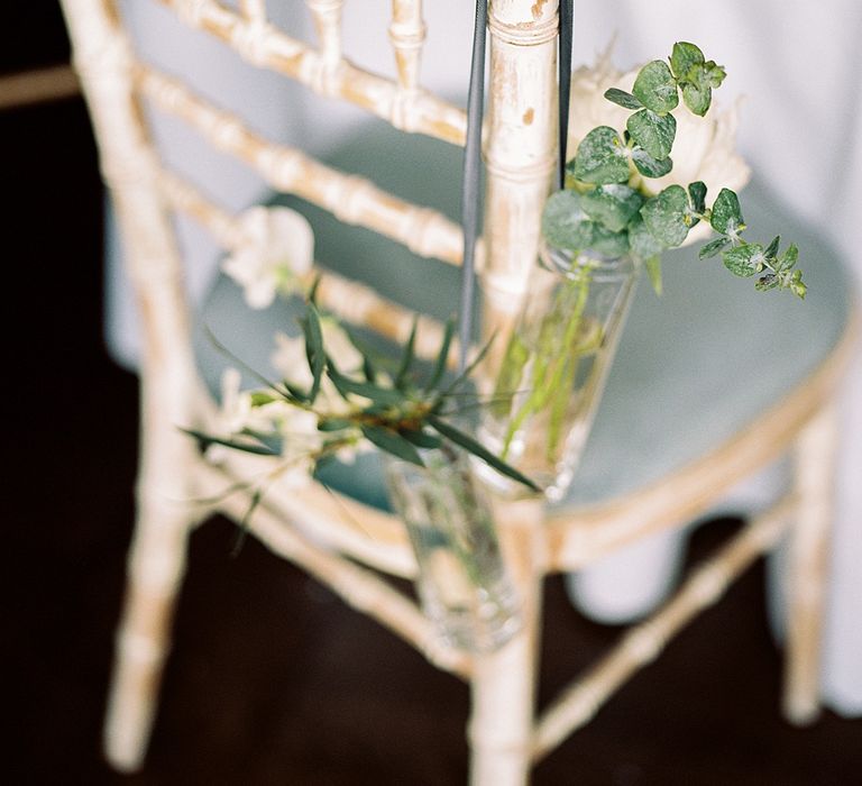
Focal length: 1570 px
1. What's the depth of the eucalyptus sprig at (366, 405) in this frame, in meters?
About 0.813 meters.
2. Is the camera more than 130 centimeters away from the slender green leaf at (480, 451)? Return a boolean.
false
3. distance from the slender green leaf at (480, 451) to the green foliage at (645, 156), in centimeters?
Estimated: 17.1 centimeters.
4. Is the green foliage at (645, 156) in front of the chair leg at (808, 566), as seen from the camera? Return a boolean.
true
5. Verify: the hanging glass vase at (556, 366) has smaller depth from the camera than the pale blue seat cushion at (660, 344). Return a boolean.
true
